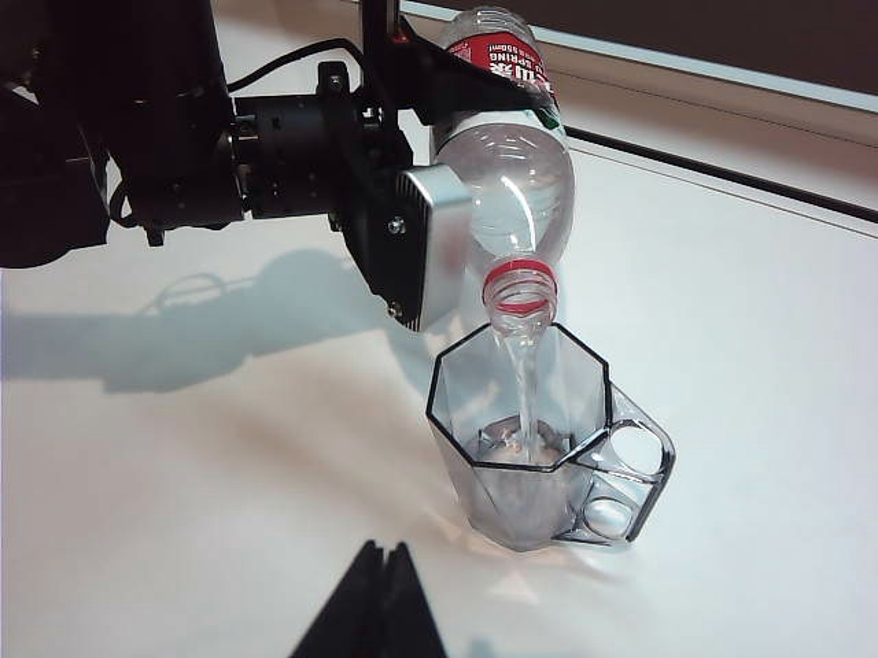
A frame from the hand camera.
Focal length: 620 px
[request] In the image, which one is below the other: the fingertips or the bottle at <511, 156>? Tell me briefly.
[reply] The fingertips appear below the bottle at <511, 156> in the image.
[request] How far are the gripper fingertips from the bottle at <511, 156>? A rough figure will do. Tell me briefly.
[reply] Distance from the claw tips to the bottle at <511, 156> is estimated at 8 inches.
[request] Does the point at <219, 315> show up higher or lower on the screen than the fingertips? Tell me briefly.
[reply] The point at <219, 315> is higher in the photo.
